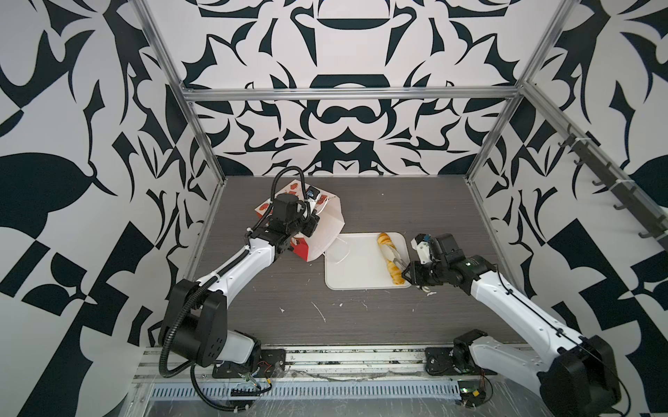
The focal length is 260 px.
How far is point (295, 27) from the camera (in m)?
0.803
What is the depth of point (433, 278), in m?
0.695
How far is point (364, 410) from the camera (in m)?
0.685
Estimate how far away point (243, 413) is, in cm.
67.9
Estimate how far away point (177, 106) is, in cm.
96.2
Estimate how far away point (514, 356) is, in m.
0.540
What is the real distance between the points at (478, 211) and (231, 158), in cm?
112.4
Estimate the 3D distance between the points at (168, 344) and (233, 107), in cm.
86.7
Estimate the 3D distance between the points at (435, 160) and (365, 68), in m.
0.537
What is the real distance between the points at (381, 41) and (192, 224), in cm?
95.1
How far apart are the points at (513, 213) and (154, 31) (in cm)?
134.8
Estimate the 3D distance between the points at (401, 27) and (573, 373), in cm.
90.1
